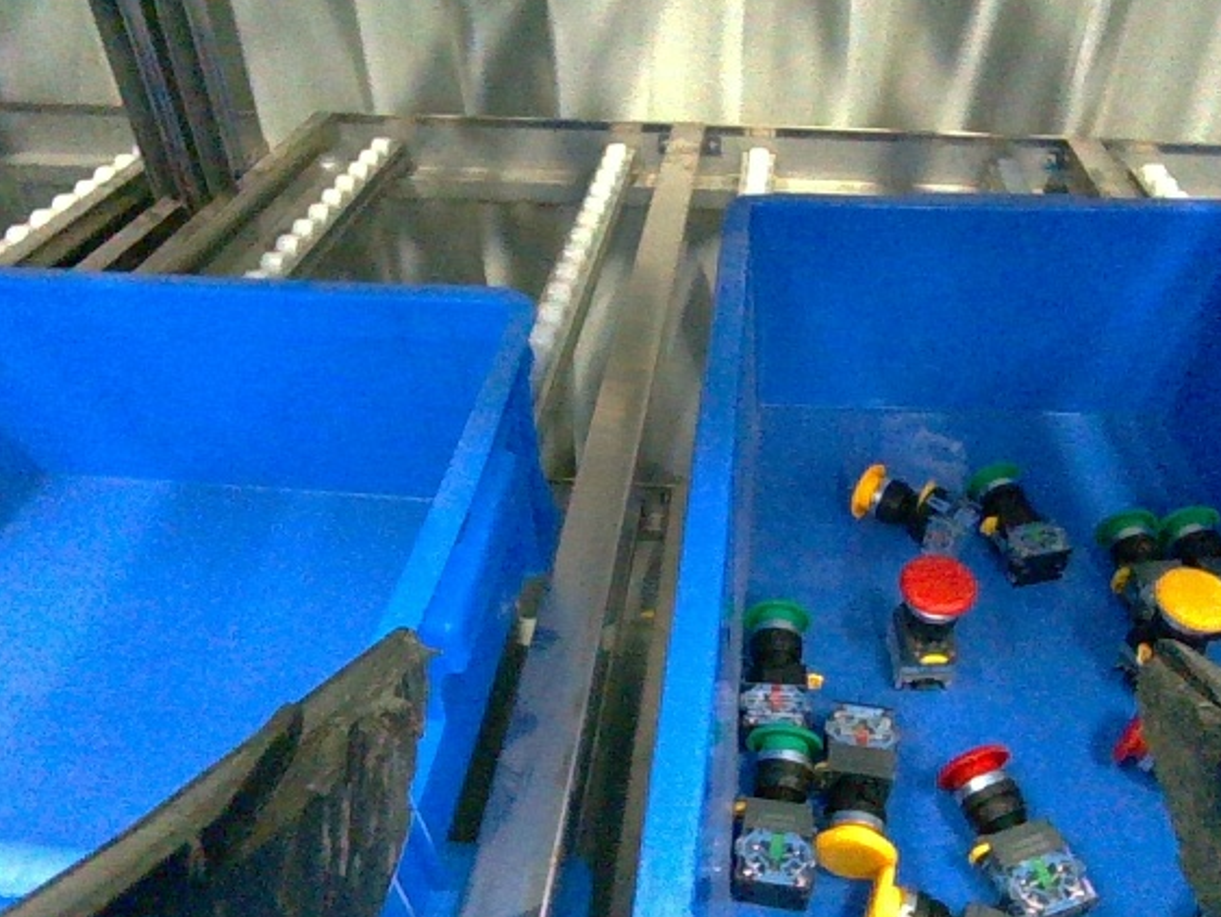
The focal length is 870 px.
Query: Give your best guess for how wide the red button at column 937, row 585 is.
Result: 41 millimetres
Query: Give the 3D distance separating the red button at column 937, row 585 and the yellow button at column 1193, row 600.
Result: 139 millimetres
